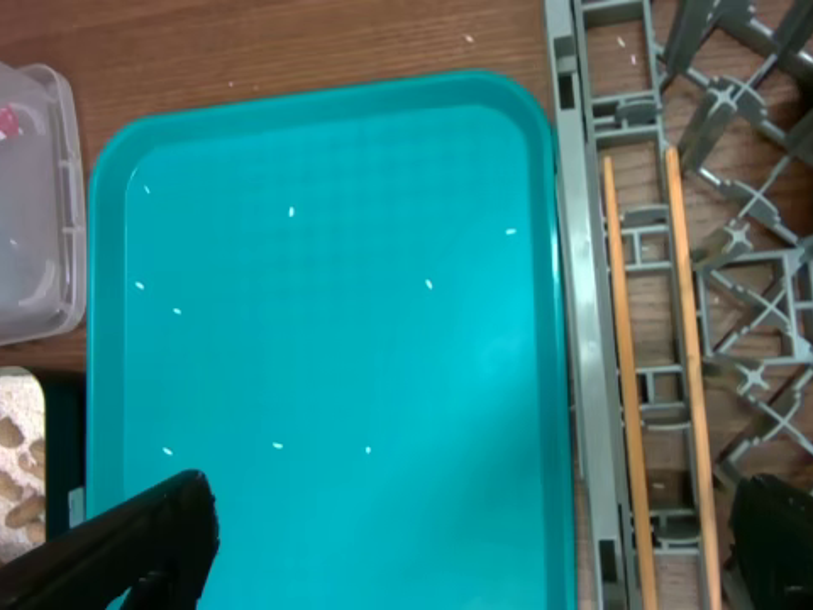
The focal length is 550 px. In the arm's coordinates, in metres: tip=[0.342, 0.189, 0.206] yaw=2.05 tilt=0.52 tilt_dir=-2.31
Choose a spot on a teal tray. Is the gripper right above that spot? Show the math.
Teal tray: at (327, 349)
Where the gripper would land: (548, 388)
Gap right in the picture ≈ -0.131 m
Gap up in the picture ≈ 0.019 m
Picture right, in the arm's axes = (cos(yaw), sin(yaw)) = (cos(2.05), sin(2.05)) = (-0.461, 0.887)
Picture up, in the arm's axes = (-sin(yaw), cos(yaw)) = (-0.887, -0.461)
Move = gap right × picture right + gap up × picture up = -0.131 × (-0.461, 0.887) + 0.019 × (-0.887, -0.461) = (0.044, -0.125) m
Target = tip + move = (0.342, 0.189) + (0.044, -0.125) = (0.386, 0.064) m
Length of the move = √(0.044² + (-0.125)²) = 0.133 m
Lined up (within 0.02 m)? 0.133 ≥ 0.02, so no
